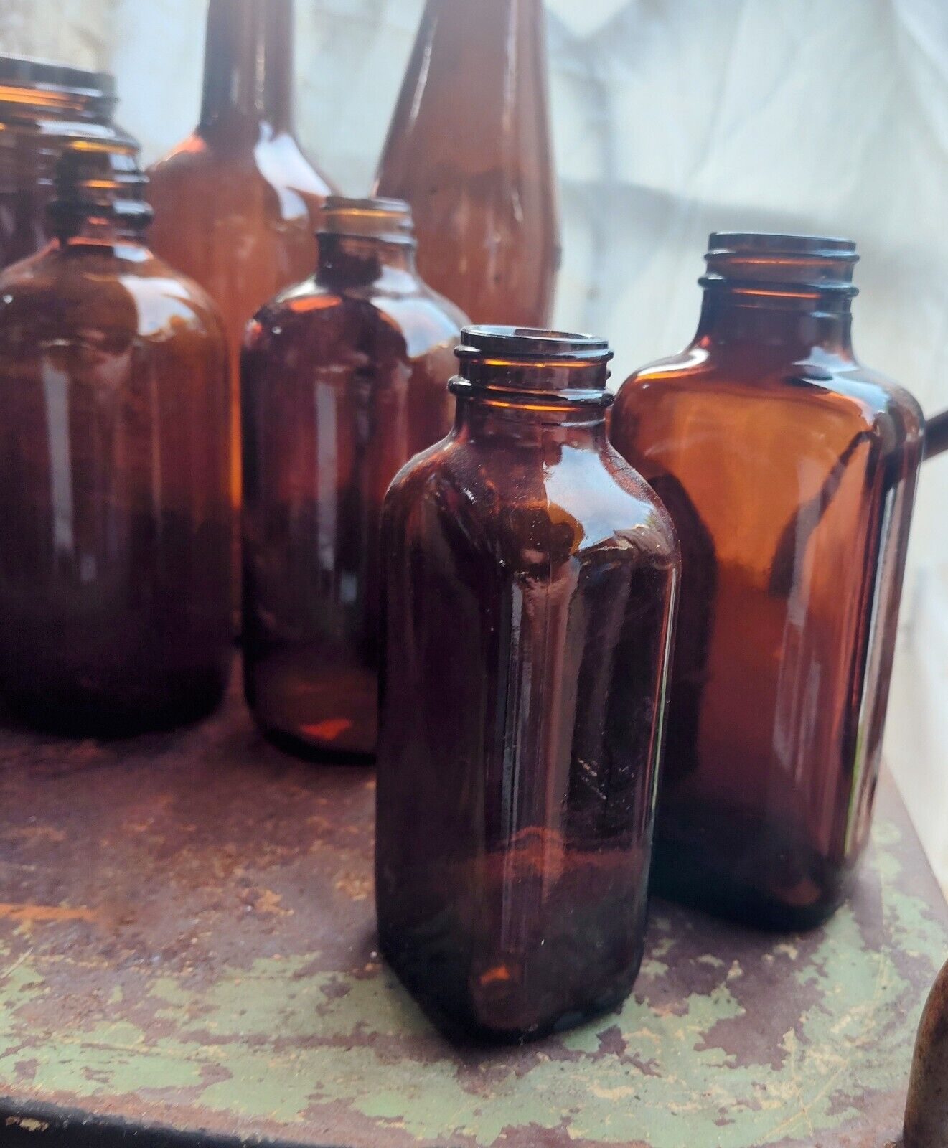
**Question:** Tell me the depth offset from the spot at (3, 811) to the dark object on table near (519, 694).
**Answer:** -79 millimetres

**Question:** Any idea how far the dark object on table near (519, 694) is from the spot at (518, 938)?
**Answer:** 46 millimetres

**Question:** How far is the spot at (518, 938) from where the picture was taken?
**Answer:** 305 millimetres

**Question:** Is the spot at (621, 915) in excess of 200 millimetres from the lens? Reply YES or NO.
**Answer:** YES

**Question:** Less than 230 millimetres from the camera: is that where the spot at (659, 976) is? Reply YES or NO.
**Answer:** NO

